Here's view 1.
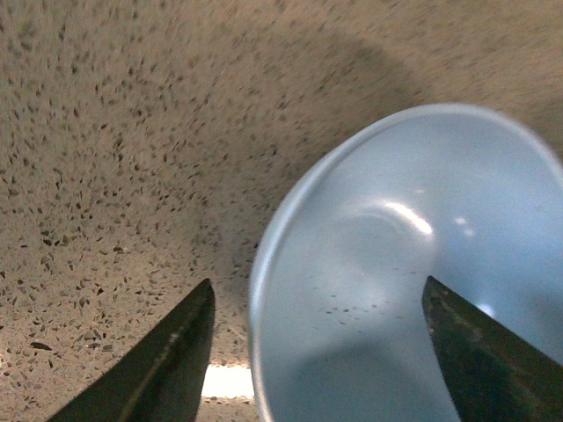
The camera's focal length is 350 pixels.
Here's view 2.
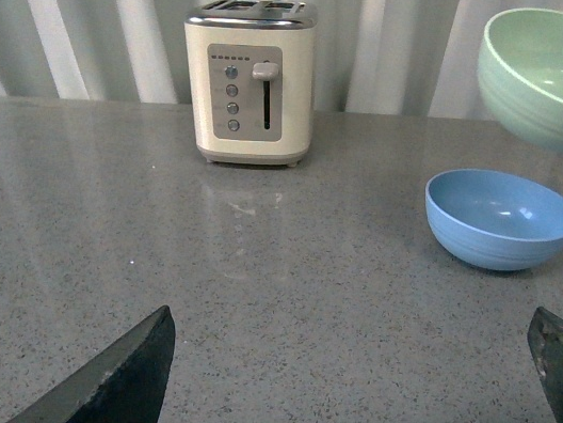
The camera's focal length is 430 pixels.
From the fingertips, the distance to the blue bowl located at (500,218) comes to 15.3 in.
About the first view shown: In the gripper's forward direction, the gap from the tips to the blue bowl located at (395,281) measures 2.0 in.
